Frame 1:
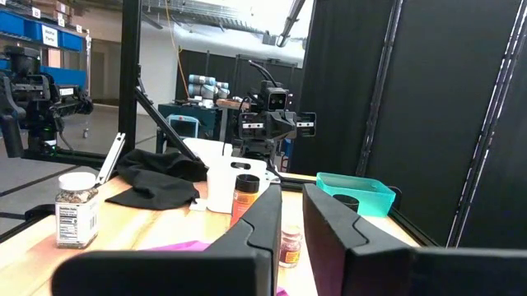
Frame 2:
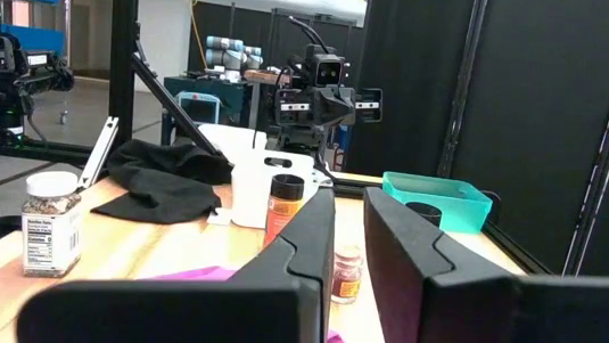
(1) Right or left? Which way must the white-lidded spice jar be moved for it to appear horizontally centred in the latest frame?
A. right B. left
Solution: A
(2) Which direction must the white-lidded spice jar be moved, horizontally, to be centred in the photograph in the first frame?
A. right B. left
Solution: A
